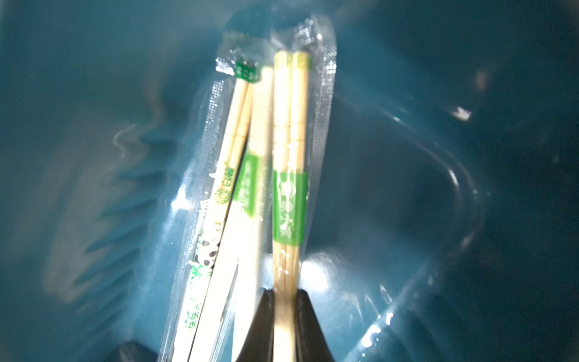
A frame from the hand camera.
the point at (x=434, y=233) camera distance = 96 mm
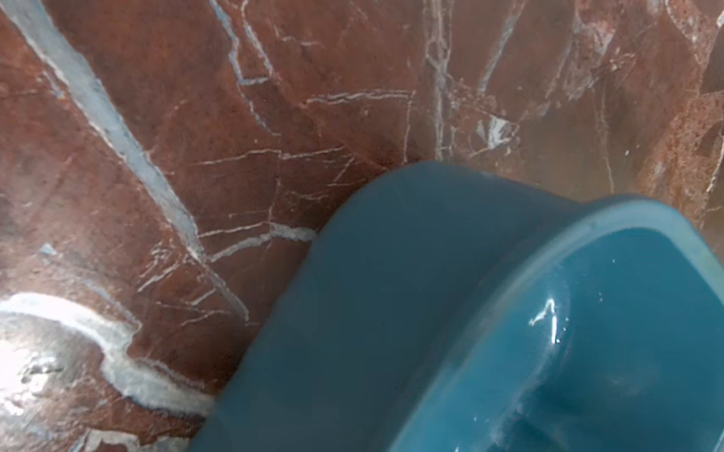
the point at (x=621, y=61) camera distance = 216 mm
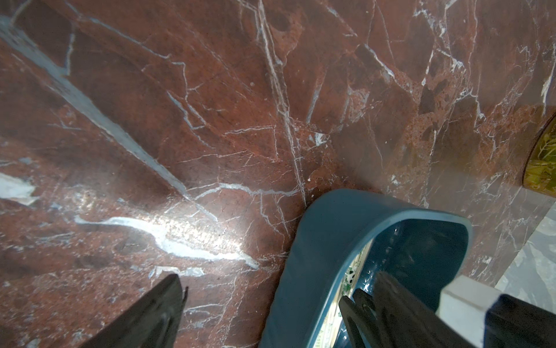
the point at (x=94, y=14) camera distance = 88 mm
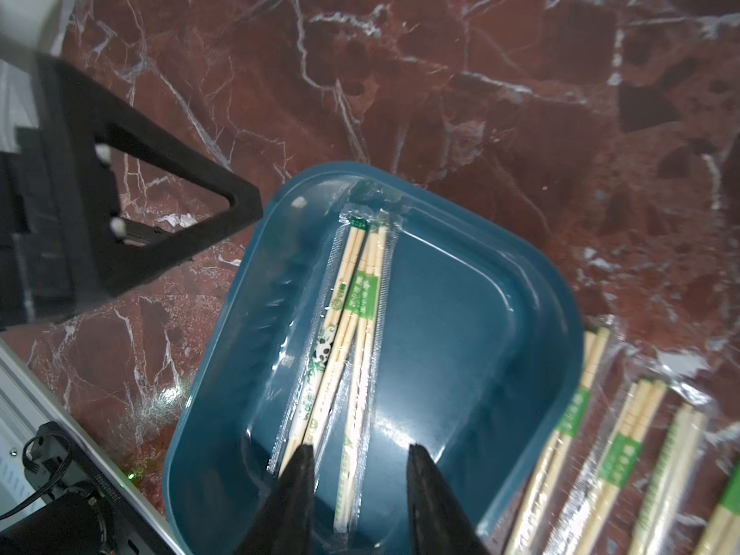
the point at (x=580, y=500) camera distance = 188 mm
